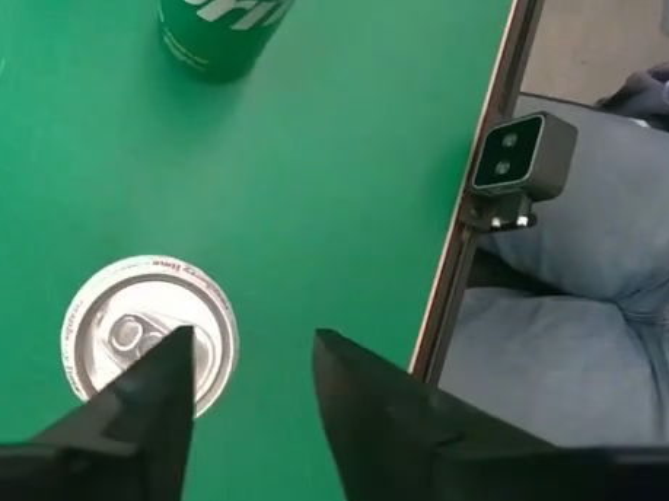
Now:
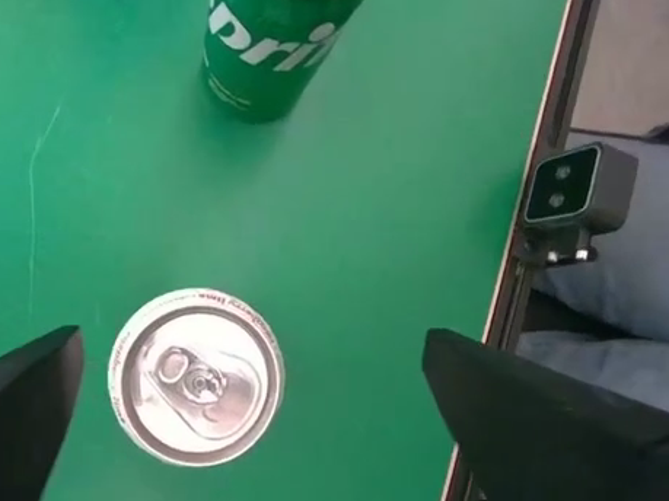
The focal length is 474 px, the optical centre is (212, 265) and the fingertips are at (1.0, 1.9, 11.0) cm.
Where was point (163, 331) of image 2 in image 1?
[118, 298]
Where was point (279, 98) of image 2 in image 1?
[236, 58]
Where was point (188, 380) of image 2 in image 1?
[143, 348]
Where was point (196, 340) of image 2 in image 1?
[150, 307]
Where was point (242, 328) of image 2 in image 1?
[196, 295]
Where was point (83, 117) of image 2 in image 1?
[33, 71]
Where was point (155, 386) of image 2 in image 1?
[109, 354]
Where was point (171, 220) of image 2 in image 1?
[125, 184]
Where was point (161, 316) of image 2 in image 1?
[114, 284]
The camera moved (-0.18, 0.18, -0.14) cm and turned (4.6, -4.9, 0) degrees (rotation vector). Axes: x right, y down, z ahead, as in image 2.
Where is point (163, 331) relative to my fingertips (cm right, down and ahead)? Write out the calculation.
Same point in image 1: (118, 298)
Lens distortion: small
Without the rotation = (118, 298) rotated by (-4.6, 4.9, 0) degrees = (159, 336)
Shift in y = 336 - 331 = 5 px, too small to triangulate
Depth by eye ≈ 15.6 cm
Right of the camera = (x - centre x) × depth / focal length = (163 - 212) × 15.6 / 474 = -1.6 cm
Down from the camera = (y - centre y) × depth / focal length = (331 - 265) × 15.6 / 474 = 2.2 cm
From the fingertips = (right, down, depth) - fingertips = (-1.6, 2.2, 15.6) - (1.0, 1.9, 11.0) = (-2.6, 0.3, 4.6) cm
If I closed now, would that point be between the fingertips? no
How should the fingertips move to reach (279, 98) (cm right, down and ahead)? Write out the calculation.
Same point in image 1: (236, 58)
Lens distortion: small
Without the rotation = (236, 58) rotated by (-4.6, 4.9, 0) degrees = (276, 100)
Shift in x = 276 - 279 = -3 px, too small to triangulate
Depth by eye ≈ 25.9 cm
Right of the camera = (x - centre x) × depth / focal length = (279 - 212) × 25.9 / 474 = 3.7 cm
Down from the camera = (y - centre y) × depth / focal length = (98 - 265) × 25.9 / 474 = -9.1 cm
From the fingertips = (right, down, depth) - fingertips = (3.7, -9.1, 25.9) - (1.0, 1.9, 11.0) = (2.7, -11.0, 14.9) cm
If I closed now, would that point be between the fingertips? no
